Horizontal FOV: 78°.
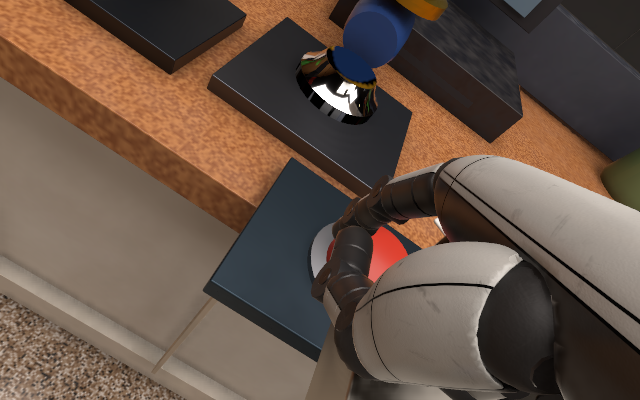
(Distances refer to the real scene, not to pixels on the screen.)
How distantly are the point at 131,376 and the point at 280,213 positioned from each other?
3.237 feet

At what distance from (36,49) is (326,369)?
43.8cm

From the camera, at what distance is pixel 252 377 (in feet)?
3.306

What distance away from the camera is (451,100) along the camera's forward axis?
85.0cm

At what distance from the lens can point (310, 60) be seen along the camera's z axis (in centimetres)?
58.4

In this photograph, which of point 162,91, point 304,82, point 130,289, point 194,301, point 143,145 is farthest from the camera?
point 130,289

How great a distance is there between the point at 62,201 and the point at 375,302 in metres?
0.814

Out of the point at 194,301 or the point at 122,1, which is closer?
the point at 122,1

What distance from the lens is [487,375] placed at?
9.7cm

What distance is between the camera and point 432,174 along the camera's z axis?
17.9cm

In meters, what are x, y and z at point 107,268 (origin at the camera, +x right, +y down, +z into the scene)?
(-0.473, 0.152, 0.876)

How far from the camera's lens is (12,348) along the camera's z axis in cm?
102.5

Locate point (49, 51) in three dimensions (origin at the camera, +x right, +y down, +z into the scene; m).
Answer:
(-0.289, -0.159, 0.421)

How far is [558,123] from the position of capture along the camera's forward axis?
4.138 feet

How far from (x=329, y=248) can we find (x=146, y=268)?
0.560 m

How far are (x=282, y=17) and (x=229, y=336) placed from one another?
68.6cm

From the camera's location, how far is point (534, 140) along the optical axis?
1.052 meters

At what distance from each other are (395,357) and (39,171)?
808 millimetres

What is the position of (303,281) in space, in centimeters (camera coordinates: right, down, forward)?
(-1.6, 8.1, 39.0)

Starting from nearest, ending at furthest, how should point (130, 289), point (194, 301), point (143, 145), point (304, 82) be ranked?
point (143, 145) < point (304, 82) < point (194, 301) < point (130, 289)

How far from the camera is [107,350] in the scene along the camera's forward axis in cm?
110.3

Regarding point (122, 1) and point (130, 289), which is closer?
point (122, 1)
